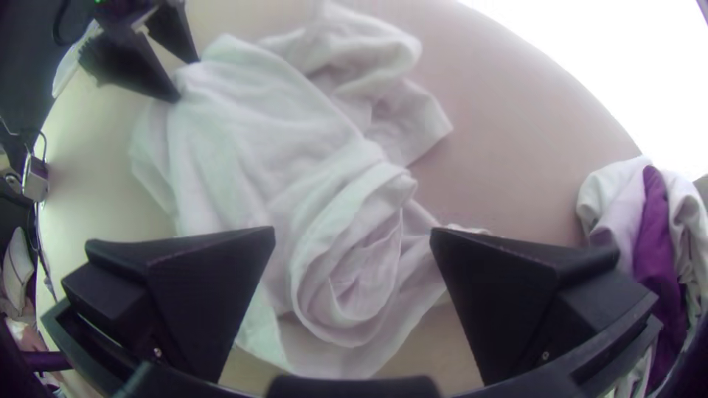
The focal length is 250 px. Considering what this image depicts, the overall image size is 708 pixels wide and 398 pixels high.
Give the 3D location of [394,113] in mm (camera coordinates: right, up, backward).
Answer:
(29, 40, -182)

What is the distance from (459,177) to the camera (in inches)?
7.57

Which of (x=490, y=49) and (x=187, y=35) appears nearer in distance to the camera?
(x=187, y=35)

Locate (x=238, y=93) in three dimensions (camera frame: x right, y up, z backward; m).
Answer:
(-0.084, 0.055, -0.163)

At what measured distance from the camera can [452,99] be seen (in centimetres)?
21.9

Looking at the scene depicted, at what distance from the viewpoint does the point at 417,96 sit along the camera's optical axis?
0.181 m

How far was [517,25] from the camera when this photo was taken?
10.69 inches

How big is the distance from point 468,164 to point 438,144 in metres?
0.031

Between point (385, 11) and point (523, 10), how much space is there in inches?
10.09

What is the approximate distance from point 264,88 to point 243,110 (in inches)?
0.89

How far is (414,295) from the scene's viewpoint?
0.453ft

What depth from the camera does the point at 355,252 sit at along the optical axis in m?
0.128

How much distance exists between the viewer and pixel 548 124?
8.32 inches

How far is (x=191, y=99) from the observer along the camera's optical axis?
0.549ft

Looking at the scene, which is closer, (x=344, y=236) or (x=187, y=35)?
(x=344, y=236)

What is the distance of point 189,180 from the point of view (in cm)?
13.6

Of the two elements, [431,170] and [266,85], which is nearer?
[266,85]

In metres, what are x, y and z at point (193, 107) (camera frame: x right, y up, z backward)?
(-0.120, 0.046, -0.157)

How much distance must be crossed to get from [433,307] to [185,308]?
0.537 feet

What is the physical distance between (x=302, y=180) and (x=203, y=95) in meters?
0.106

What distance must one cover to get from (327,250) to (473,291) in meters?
0.070

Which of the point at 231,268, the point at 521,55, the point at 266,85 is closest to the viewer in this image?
the point at 231,268

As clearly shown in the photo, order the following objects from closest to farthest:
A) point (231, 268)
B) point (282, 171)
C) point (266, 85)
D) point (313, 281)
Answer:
point (231, 268) → point (313, 281) → point (282, 171) → point (266, 85)
